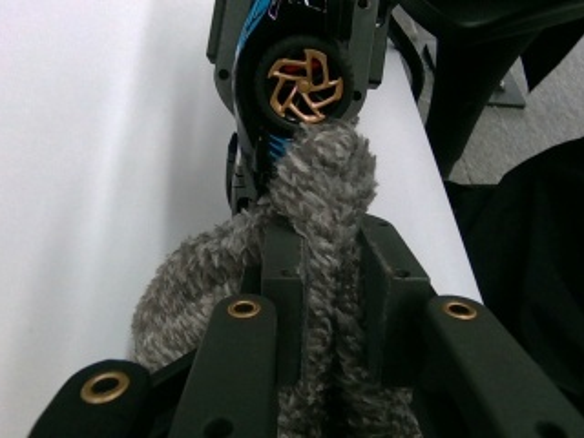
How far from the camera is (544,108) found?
1.311 m

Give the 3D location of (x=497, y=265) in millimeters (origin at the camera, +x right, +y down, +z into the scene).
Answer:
(163, 37, 314)

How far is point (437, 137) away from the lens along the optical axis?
473 millimetres

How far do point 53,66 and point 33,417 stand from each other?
21.1cm

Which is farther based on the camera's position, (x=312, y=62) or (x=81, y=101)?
(x=81, y=101)

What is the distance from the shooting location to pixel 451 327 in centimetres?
6.6

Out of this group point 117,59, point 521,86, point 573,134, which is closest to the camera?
point 117,59

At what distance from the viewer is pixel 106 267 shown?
0.194 metres

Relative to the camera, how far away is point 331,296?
90 mm

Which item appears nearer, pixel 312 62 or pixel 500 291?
pixel 312 62

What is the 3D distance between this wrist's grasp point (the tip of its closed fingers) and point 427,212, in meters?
0.140

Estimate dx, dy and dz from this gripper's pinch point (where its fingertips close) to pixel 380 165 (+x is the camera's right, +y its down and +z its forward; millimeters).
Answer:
(46, -41, 135)

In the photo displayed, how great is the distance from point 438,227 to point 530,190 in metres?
0.197

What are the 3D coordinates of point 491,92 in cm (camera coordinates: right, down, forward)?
(21.4, -13.6, 42.3)

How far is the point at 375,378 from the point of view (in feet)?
0.275

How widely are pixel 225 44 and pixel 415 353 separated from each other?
99 mm

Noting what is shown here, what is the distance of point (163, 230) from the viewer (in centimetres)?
20.8

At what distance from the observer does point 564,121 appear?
1289 mm

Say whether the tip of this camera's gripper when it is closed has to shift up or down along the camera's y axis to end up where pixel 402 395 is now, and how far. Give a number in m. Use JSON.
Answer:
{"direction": "down", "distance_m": 0.032}

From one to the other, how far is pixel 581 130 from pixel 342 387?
154.0cm

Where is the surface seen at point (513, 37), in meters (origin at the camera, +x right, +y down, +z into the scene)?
(0.199, -0.163, 0.353)

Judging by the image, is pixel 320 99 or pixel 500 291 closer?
pixel 320 99

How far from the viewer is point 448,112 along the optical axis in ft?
1.430

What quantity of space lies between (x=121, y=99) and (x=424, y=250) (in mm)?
206

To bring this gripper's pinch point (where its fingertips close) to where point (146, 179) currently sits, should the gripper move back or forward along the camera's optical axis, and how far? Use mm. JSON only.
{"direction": "forward", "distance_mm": 109}

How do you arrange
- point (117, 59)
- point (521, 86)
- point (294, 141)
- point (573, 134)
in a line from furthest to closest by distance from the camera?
point (521, 86) → point (573, 134) → point (117, 59) → point (294, 141)

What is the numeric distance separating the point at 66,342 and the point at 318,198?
5.78 inches
